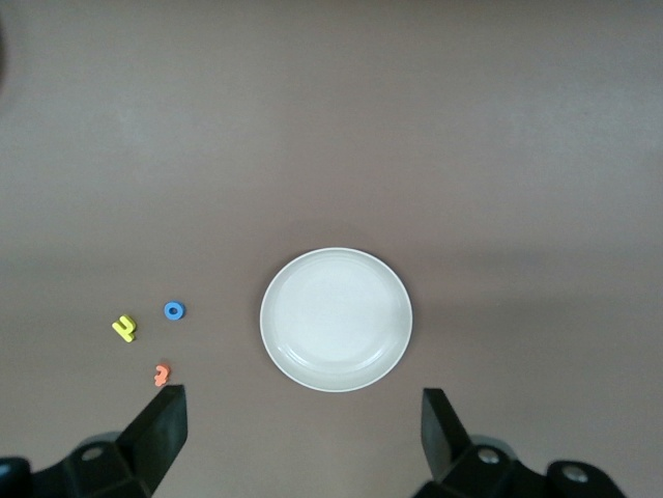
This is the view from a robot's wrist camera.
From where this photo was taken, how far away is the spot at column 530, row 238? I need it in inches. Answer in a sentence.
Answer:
Seen from the camera, the spot at column 530, row 238 lies at a depth of 20.7 inches.
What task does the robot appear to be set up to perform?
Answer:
Possibly placing small items on a plate
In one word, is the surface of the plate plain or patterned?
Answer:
Plain
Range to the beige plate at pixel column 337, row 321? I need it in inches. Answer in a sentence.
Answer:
The camera is separated from the beige plate at pixel column 337, row 321 by 21.4 inches.
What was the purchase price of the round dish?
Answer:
The photo cannot show that
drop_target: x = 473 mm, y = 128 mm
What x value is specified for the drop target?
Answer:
473 mm
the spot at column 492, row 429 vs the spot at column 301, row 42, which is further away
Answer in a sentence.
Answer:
As for the spot at column 492, row 429 and the spot at column 301, row 42, the farther away is the spot at column 492, row 429.
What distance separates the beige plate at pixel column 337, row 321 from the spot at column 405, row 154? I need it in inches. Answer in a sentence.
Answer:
distance from the beige plate at pixel column 337, row 321 to the spot at column 405, row 154 is roughly 9.3 inches
